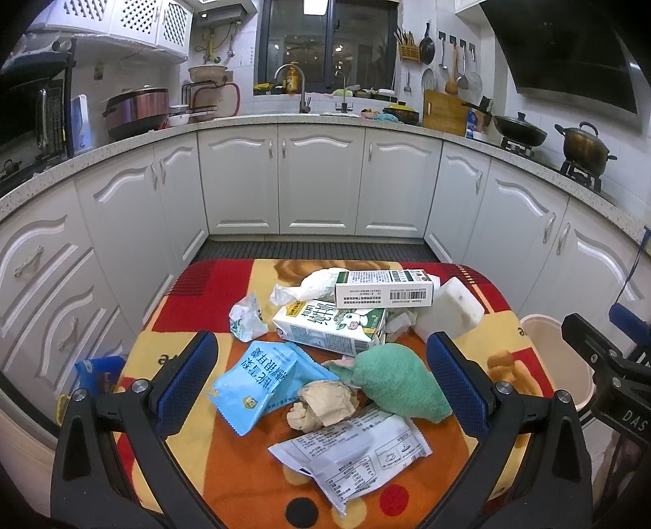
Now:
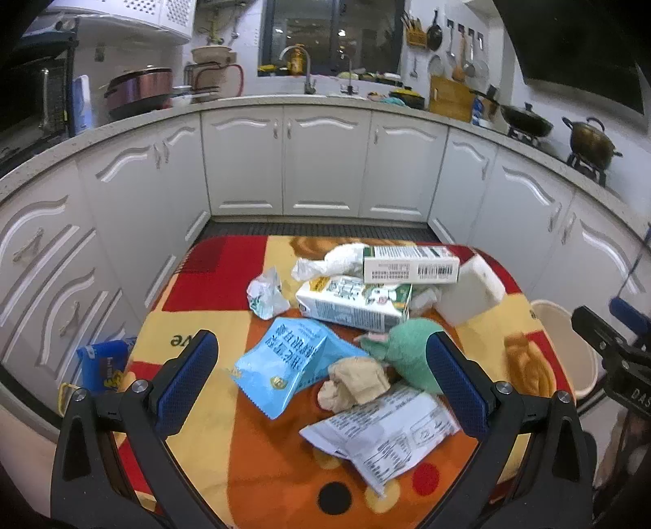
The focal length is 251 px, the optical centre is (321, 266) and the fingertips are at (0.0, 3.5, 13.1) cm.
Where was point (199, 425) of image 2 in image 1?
[181, 438]
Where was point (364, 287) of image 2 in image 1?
[337, 312]
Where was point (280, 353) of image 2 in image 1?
[254, 374]
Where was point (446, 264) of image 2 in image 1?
[419, 288]
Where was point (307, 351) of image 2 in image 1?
[277, 374]
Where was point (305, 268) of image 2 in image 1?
[281, 294]
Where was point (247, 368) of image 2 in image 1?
[224, 388]
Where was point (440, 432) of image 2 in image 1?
[408, 455]
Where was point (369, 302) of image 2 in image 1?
[340, 327]
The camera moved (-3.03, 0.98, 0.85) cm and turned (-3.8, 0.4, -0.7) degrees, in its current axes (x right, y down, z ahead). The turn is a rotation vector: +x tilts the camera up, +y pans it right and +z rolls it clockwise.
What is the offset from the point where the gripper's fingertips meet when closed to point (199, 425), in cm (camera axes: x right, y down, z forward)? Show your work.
Same point in image 1: (181, 438)
Lens distortion: too large to triangulate
Estimated depth: about 17.4 cm
Right of the camera: about -11.2 cm
Down from the camera: about 14.5 cm
Offset = (right, down, depth) - fingertips = (-11.2, 14.5, 17.4) - (0.0, 3.5, 13.1) = (-11.2, 11.0, 4.3) cm
Between the fingers? no
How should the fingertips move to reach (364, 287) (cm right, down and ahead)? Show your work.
Same point in image 1: (337, 312)
Lens distortion: small
Corrected for the turn = (337, 312) rotated by (3.8, -0.4, 0.7) degrees = (335, 295)
Disparity in x = 335 - 364 = -29 px
Pixels from centre = 335 - 321 = 14 px
Depth = (focal length * move right - pixels from centre * move ahead) / disparity = (251 * (-3.03) - 14 * 0.85) / (-29) = (-760.53 - 11.9) / (-29) = -772.43 / (-29) = 26.6 cm
Right of the camera = (x - centre x) * depth / focal length = (364 - 321) * 26.6 / 251 = 4.6 cm
Down from the camera = (y - centre y) * depth / focal length = (287 - 266) * 26.6 / 251 = 2.2 cm
Offset = (right, down, depth) - fingertips = (4.6, 2.2, 26.6) - (0.0, 3.5, 13.1) = (4.6, -1.3, 13.5) cm
Between the fingers? no
